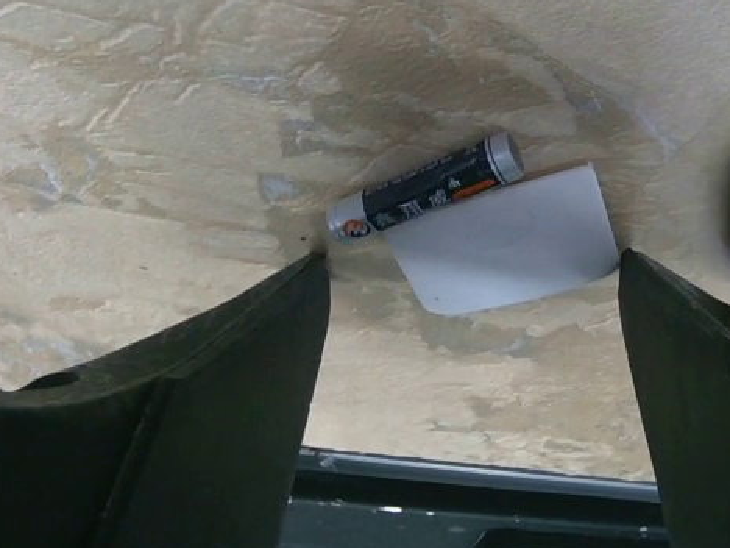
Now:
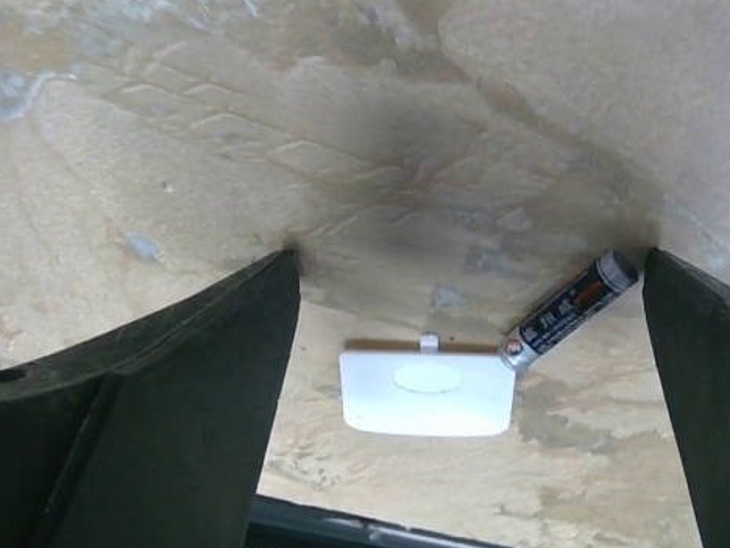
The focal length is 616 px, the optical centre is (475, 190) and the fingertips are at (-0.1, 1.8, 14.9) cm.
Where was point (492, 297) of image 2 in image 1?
[329, 182]
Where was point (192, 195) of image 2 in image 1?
out of view
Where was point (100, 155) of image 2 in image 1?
out of view
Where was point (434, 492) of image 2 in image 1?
[356, 413]
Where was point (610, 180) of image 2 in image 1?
[416, 9]
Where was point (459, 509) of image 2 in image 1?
[390, 428]
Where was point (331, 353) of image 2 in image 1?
[177, 270]
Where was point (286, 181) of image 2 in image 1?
[25, 62]
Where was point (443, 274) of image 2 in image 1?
[261, 159]
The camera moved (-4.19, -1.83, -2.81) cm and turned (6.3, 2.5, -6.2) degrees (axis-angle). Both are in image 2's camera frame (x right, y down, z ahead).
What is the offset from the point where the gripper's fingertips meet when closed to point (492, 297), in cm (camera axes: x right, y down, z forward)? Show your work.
Match in image 1: (329, 182)
Lens distortion: small
Without the rotation = (329, 182) rotated by (-6.3, -2.5, 6.2) degrees = (298, 233)
Parallax in x = 298 - 492 = -194 px
Pixels from centre = 298 - 475 = -177 px
Depth = (focal length × move right - pixels from centre × move ahead) / parallax = (616 × (-4.19) - (-177) × (-2.81)) / (-194) = (-2581.04 - 497.37) / (-194) = -3078.41 / (-194) = 15.9 cm
Right of the camera = (x - centre x) × depth / focal length = (492 - 475) × 15.9 / 616 = 0.4 cm
Down from the camera = (y - centre y) × depth / focal length = (297 - 190) × 15.9 / 616 = 2.8 cm
From the fingertips = (right, down, depth) - fingertips = (0.4, 2.8, 15.9) - (-0.1, 1.8, 14.9) = (0.5, 1.0, 1.0) cm
Between the fingers? maybe
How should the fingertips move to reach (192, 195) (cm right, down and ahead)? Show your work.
Match in image 1: out of view, so can't triangulate
Depth ≈ 13.9 cm
Right of the camera = (x - centre x) × depth / focal length = (192 - 475) × 13.9 / 616 = -6.4 cm
Down from the camera = (y - centre y) × depth / focal length = (195 - 190) × 13.9 / 616 = 0.1 cm
From the fingertips = (right, down, depth) - fingertips = (-6.4, 0.1, 13.9) - (-0.1, 1.8, 14.9) = (-6.3, -1.7, -1.0) cm
Between the fingers? no
